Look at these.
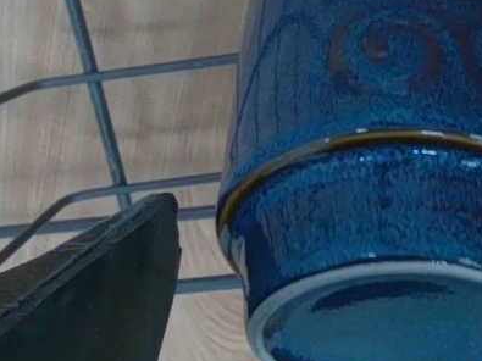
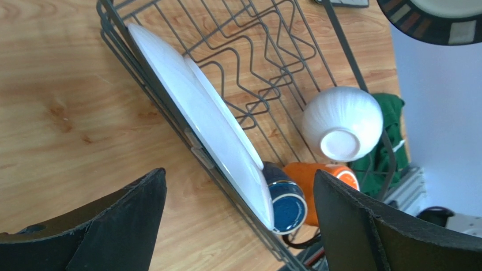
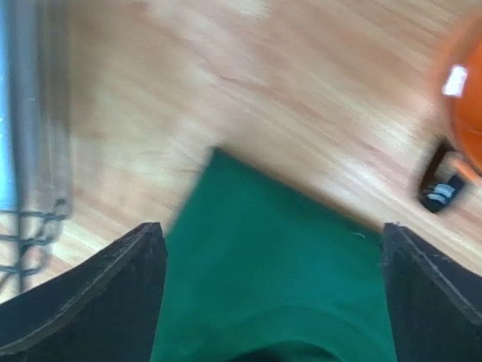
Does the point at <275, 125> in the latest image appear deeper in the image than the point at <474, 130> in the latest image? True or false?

True.

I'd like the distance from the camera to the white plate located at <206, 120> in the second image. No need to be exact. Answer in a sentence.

Measured from the camera, the white plate located at <206, 120> in the second image is 16 cm away.

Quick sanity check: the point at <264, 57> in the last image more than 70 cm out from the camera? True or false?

False.

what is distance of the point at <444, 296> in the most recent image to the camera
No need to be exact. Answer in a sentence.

The scene depth at the point at <444, 296> in the most recent image is 9 cm.

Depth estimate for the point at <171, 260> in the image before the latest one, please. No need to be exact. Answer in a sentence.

Seen from the camera, the point at <171, 260> in the image before the latest one lies at a depth of 33 cm.

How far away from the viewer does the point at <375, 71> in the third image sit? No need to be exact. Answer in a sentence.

From the lens, the point at <375, 71> in the third image is about 33 cm away.

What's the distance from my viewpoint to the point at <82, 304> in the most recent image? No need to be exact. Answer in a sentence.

The point at <82, 304> in the most recent image has a depth from the camera of 9 cm.

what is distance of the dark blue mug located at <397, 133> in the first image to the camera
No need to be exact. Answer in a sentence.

The dark blue mug located at <397, 133> in the first image is at a depth of 12 cm.

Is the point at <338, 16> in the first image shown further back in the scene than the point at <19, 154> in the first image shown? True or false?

False.

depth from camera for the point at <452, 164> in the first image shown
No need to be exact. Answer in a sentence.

From where the picture was taken, the point at <452, 164> in the first image shown is about 11 cm away.

